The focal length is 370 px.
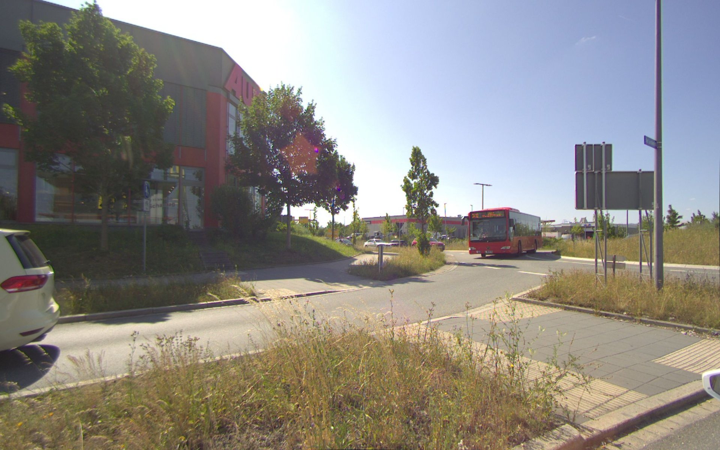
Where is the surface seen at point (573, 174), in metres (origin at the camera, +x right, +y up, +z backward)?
(5.17, 1.25, -9.03)

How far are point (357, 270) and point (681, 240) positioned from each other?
17257 mm

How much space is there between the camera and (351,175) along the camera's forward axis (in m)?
32.8

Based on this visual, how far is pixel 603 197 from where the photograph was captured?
8974mm

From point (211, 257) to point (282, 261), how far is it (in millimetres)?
2932

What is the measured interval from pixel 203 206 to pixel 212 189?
2377 millimetres

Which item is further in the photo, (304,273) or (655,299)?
(304,273)

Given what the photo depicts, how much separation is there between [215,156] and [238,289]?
1568 cm

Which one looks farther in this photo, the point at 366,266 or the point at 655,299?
the point at 366,266

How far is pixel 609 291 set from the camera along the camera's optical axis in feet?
23.7

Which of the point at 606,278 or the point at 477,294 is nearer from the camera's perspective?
the point at 606,278

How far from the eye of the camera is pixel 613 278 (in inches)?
292

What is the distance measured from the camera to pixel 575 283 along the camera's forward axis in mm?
7888

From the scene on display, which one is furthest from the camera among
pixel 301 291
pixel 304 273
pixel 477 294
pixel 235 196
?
pixel 235 196

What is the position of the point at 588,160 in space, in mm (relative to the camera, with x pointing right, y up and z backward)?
(5512, 1574, -9001)

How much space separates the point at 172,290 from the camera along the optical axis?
8.55 meters

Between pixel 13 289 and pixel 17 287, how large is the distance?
4 cm

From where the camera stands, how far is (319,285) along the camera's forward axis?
10.8 metres

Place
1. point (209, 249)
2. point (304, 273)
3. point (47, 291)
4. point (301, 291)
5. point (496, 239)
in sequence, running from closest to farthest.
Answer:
point (47, 291) → point (301, 291) → point (304, 273) → point (209, 249) → point (496, 239)

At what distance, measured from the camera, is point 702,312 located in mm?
5713

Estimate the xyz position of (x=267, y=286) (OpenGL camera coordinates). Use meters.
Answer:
(-2.69, -1.58, -10.41)

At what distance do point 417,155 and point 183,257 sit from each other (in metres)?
12.8

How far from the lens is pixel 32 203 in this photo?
1799 cm
